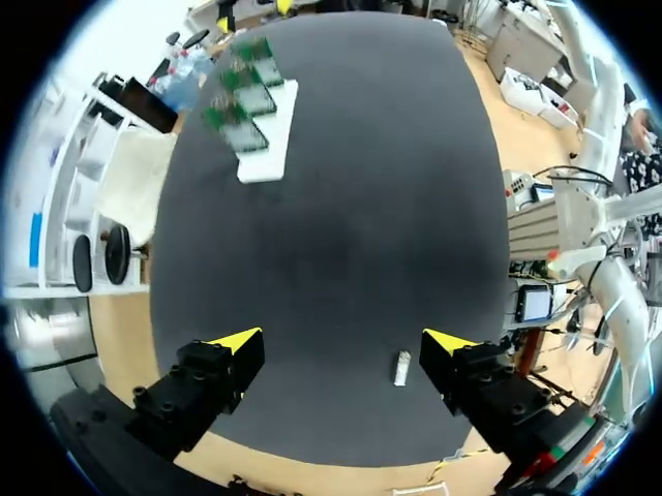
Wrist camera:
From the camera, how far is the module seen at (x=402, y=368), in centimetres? 27.3 centimetres
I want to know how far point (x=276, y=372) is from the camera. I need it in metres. 0.294 metres
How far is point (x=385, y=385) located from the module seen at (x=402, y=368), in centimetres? 4.2 centimetres
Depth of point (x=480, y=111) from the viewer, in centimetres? 30.2 centimetres
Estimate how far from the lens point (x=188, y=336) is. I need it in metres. 0.312 metres
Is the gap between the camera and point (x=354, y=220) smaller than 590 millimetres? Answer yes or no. yes
